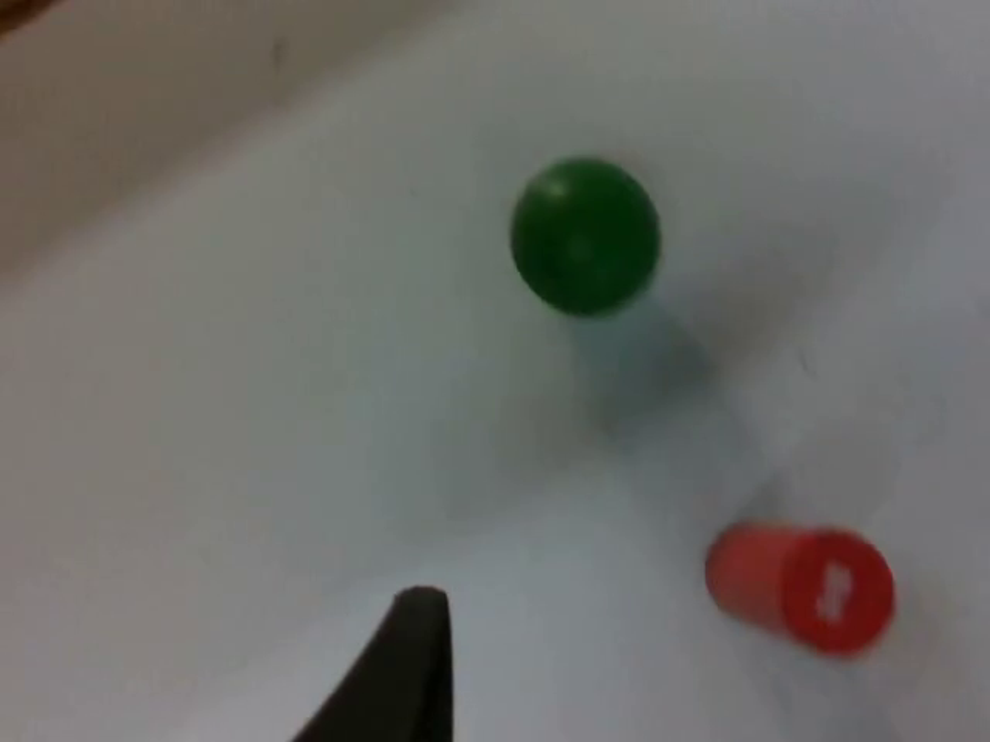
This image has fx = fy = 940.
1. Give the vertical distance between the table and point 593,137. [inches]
0 inches
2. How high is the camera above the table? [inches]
11 inches
